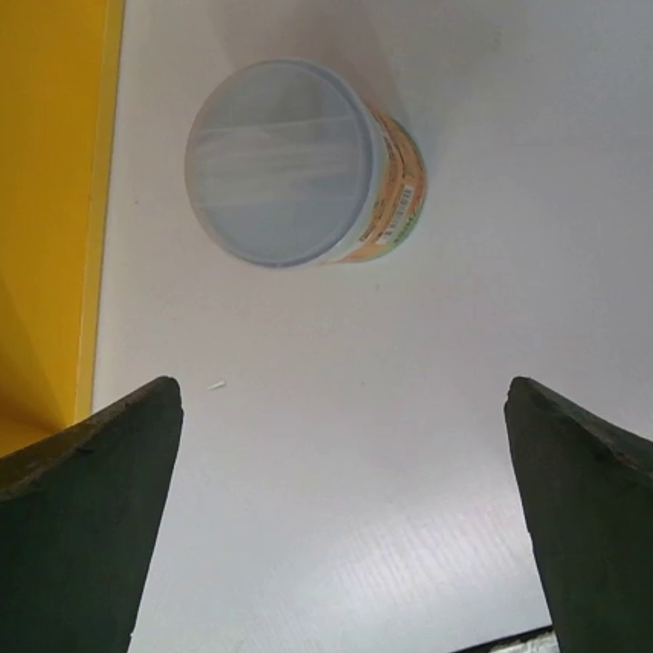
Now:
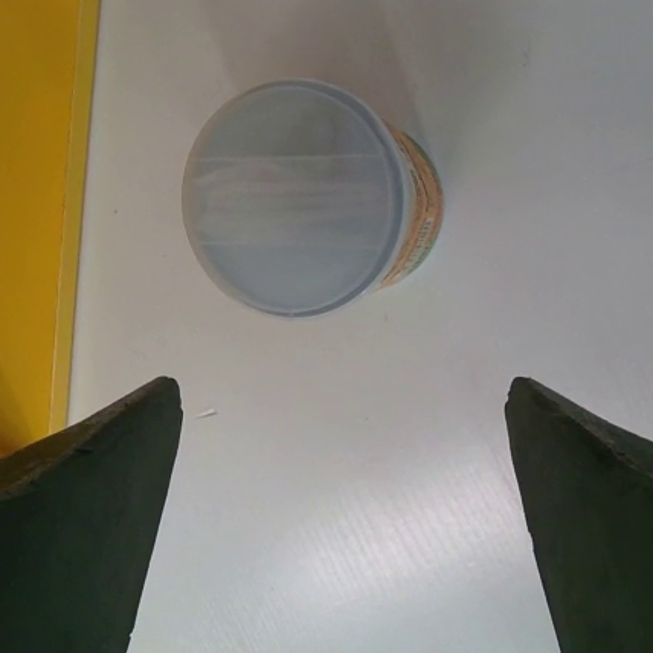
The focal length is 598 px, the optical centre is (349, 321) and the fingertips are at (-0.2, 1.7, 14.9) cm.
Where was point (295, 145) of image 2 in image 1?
[280, 114]
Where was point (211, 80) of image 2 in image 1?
[217, 72]
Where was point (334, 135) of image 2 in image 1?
[314, 104]
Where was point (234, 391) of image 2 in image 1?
[240, 365]
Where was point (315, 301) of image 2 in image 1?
[297, 251]
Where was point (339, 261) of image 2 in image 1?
[318, 214]
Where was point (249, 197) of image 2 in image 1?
[241, 162]
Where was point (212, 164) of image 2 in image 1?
[210, 134]
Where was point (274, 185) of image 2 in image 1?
[263, 150]
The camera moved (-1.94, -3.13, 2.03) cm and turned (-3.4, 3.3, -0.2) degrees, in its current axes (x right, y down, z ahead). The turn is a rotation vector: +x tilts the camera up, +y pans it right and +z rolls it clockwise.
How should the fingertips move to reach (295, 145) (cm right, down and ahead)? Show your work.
Match in image 1: (280, 114)
Lens distortion: small
Corrected for the turn = (280, 114) rotated by (3.4, -3.3, 0.2) degrees = (244, 71)
Parallax in y = 71 - 145 = -74 px
Pixels from centre = 71 - 321 = -250 px
Depth = (focal length × move down - pixels from centre × move ahead) / parallax = (598 × (-3.13) - (-250) × 2.03) / (-74) = (-1871.74 - (-507.5)) / (-74) = -1364.24 / (-74) = 18.4 cm
Right of the camera = (x - centre x) × depth / focal length = (295 - 349) × 18.4 / 598 = -1.7 cm
Down from the camera = (y - centre y) × depth / focal length = (145 - 321) × 18.4 / 598 = -5.4 cm
From the fingertips = (right, down, depth) - fingertips = (-1.7, -5.4, 18.4) - (-0.2, 1.7, 14.9) = (-1.5, -7.1, 3.5) cm
Would the fingertips close on that exact spot? no
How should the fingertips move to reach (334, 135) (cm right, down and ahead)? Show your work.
Match in image 1: (314, 104)
Lens distortion: small
Corrected for the turn = (314, 104) rotated by (3.4, -3.3, 0.2) degrees = (279, 61)
Parallax in y = 61 - 135 = -74 px
Pixels from centre = 61 - 321 = -260 px
Depth = (focal length × move down - pixels from centre × move ahead) / parallax = (598 × (-3.13) - (-260) × 2.03) / (-74) = (-1871.74 - (-527.8)) / (-74) = -1343.94 / (-74) = 18.2 cm
Right of the camera = (x - centre x) × depth / focal length = (334 - 349) × 18.2 / 598 = -0.5 cm
Down from the camera = (y - centre y) × depth / focal length = (135 - 321) × 18.2 / 598 = -5.7 cm
From the fingertips = (right, down, depth) - fingertips = (-0.5, -5.7, 18.2) - (-0.2, 1.7, 14.9) = (-0.3, -7.4, 3.3) cm
Would the fingertips close on that exact spot? no
